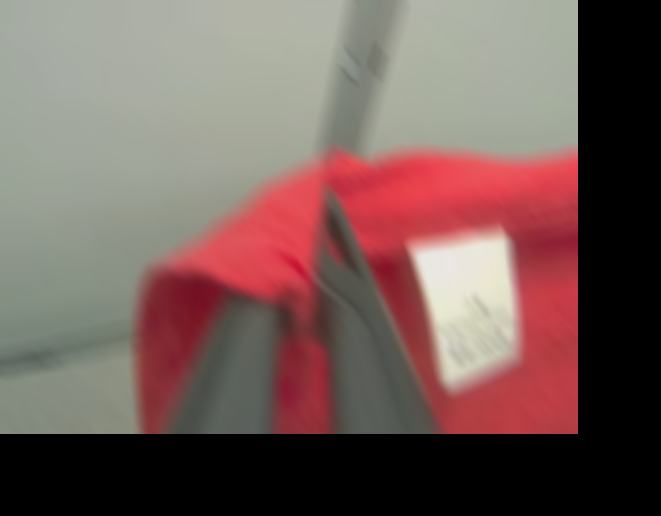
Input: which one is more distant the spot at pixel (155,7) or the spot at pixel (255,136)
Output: The spot at pixel (255,136).
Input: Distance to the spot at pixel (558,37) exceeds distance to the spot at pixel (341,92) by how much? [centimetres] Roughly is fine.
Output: 9 cm.
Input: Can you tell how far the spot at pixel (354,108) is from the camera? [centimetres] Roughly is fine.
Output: 60 cm.
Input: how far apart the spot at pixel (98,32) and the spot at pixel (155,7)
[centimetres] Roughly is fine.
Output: 6 cm.
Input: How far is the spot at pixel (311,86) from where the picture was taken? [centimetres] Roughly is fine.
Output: 56 cm.
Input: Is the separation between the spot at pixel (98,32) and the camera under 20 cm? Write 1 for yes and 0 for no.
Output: 0
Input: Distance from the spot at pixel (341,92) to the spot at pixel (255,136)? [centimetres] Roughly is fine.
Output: 12 cm.
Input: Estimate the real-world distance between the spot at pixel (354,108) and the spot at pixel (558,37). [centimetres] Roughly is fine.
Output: 34 cm.
